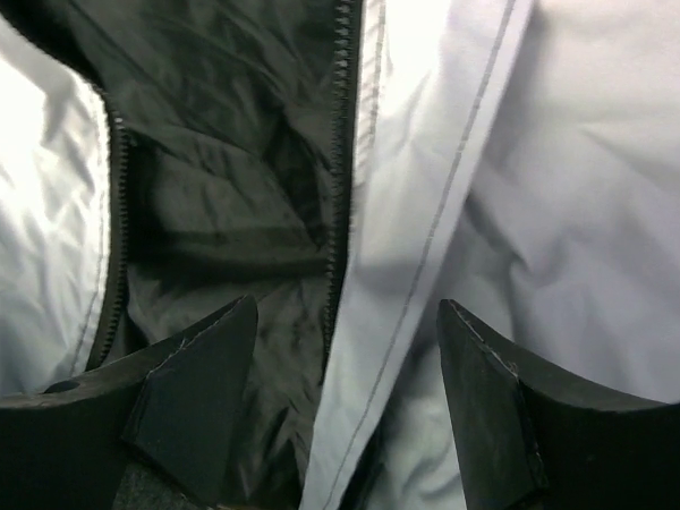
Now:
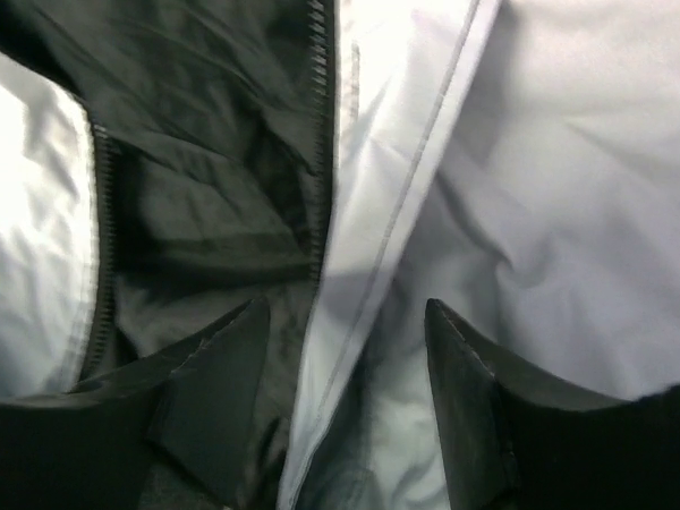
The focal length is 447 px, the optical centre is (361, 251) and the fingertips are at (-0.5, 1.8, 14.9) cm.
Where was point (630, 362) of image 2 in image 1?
[641, 361]
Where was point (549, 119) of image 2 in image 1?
[564, 124]
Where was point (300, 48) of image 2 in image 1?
[326, 50]
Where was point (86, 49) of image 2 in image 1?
[116, 42]
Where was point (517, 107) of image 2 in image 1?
[534, 111]
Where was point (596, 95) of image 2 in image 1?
[611, 102]
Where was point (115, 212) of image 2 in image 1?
[128, 203]
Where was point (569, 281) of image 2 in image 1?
[582, 282]
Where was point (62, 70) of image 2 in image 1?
[88, 62]
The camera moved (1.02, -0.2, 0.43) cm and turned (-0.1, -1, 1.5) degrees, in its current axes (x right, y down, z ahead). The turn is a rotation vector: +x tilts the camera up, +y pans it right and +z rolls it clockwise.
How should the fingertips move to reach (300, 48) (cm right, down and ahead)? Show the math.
In image 1: (326, 50)
Lens distortion: small
Corrected for the turn = (326, 50) rotated by (0.1, 1, -1.5) degrees = (329, 50)
Shift in x = 329 − 300 = 29 px
Pixels from centre = 329 − 361 = -32 px
Depth = (focal length × move right − pixels from centre × move ahead) / shift = (447 × 1.02 − (-32) × 0.43) / 29 = (455.94 − (-13.76)) / 29 = 469.7 / 29 = 16.2 cm
Right of the camera = (x − centre x) × depth / focal length = (300 − 361) × 16.2 / 447 = -2.2 cm
Down from the camera = (y − centre y) × depth / focal length = (48 − 251) × 16.2 / 447 = -7.4 cm
From the fingertips = (right, down, depth) − fingertips = (-2.2, -7.4, 16.2) − (-0.5, 1.8, 14.9) = (-1.7, -9.2, 1.3) cm
Between the fingers? no
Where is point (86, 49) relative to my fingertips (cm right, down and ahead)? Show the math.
In image 1: (116, 42)
Lens distortion: small
Corrected for the turn = (116, 42) rotated by (0.1, 1, -1.5) degrees = (121, 49)
Shift in x = 121 − 86 = 35 px
Pixels from centre = 121 − 361 = -240 px
Depth = (focal length × move right − pixels from centre × move ahead) / shift = (447 × 1.02 − (-240) × 0.43) / 35 = (455.94 − (-103.2)) / 35 = 559.14 / 35 = 16.0 cm
Right of the camera ≈ -10.0 cm
Down from the camera ≈ -7.3 cm
From the fingertips = (right, down, depth) − fingertips = (-10.0, -7.3, 16.0) − (-0.5, 1.8, 14.9) = (-9.5, -9.1, 1.1) cm
Between the fingers? no
